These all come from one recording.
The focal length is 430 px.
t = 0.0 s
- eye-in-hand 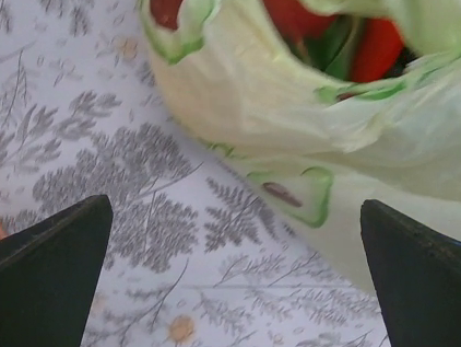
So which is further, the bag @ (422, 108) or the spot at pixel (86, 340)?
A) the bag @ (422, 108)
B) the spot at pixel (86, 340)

B) the spot at pixel (86, 340)

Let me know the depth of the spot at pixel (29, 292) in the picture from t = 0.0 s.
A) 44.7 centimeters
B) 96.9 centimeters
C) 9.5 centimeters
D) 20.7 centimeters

C) 9.5 centimeters

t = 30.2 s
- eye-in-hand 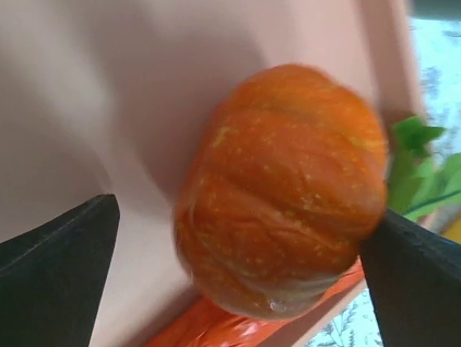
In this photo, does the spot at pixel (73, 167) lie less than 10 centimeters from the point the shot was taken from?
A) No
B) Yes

A) No

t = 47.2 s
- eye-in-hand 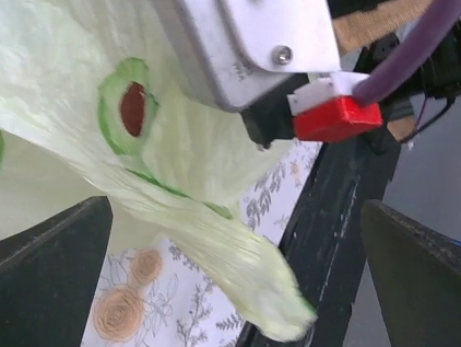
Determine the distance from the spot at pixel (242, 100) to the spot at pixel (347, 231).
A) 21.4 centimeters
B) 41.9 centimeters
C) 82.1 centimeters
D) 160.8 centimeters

B) 41.9 centimeters

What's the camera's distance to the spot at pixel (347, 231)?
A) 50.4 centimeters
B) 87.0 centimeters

A) 50.4 centimeters

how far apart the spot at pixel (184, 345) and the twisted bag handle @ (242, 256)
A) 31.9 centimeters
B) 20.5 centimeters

B) 20.5 centimeters

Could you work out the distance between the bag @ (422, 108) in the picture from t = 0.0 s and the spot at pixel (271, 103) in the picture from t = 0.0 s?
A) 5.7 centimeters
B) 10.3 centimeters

A) 5.7 centimeters

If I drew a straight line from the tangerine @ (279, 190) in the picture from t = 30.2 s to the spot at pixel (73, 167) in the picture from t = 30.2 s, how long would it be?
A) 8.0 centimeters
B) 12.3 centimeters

A) 8.0 centimeters

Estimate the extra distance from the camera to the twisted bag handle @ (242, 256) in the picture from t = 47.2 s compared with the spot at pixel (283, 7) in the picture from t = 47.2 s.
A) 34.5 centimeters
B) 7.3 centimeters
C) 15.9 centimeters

B) 7.3 centimeters

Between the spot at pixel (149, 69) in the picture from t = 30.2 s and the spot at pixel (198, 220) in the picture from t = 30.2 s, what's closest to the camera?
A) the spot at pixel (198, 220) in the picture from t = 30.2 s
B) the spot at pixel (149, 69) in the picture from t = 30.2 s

A) the spot at pixel (198, 220) in the picture from t = 30.2 s

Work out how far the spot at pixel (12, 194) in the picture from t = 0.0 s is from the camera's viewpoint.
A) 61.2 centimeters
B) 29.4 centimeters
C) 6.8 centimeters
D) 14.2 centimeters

B) 29.4 centimeters

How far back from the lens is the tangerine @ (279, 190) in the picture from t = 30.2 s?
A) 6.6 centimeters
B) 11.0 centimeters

B) 11.0 centimeters

